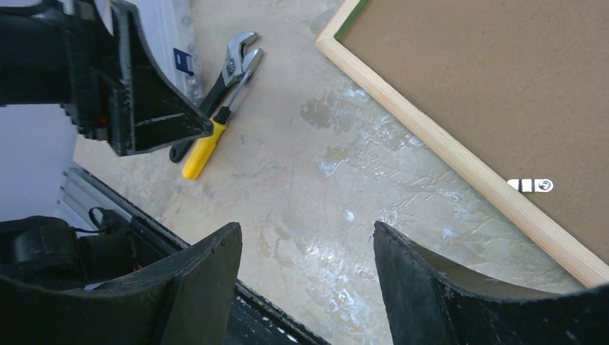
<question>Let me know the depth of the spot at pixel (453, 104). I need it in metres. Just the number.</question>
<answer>0.212</answer>
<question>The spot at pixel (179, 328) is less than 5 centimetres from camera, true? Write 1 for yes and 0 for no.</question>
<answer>0</answer>
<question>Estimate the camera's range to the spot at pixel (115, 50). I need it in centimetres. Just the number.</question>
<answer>19.9</answer>
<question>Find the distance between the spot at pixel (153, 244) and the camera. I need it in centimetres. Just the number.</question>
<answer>40.9</answer>
